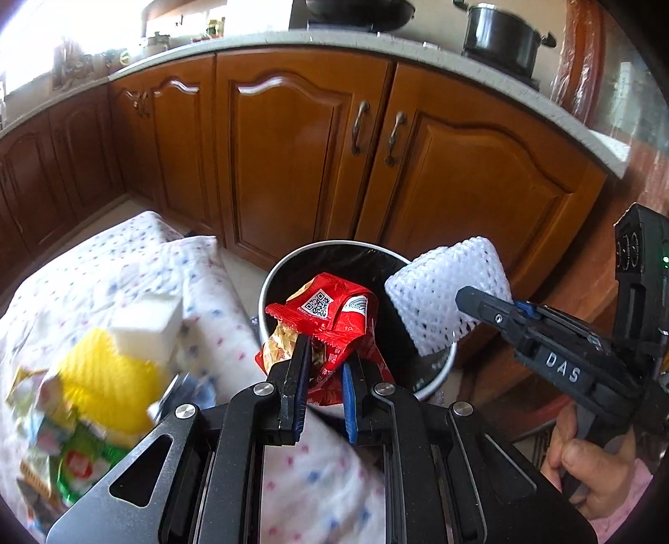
lens-to-spot at (317,200) distance - 58 centimetres
distance camera to the spot at (508,232) - 40 centimetres
line length the white foam block seen at (149,327) to the spot at (508,232) - 56 centimetres
farther from camera (the round black-lined trash bin seen at (267,288) vs the spot at (123,216)) - the spot at (123,216)
depth reading for the white foam block seen at (149,327) - 15 centimetres
camera-to-dotted white cloth seen at (138,255) distance - 27 centimetres
the dotted white cloth seen at (138,255) ↔ the round black-lined trash bin seen at (267,288) distance - 19 centimetres
